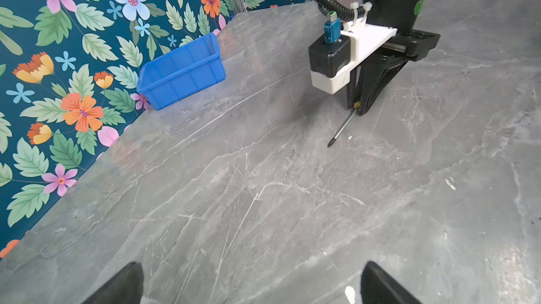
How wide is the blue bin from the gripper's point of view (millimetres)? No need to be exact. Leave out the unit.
194

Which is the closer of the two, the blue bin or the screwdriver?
screwdriver

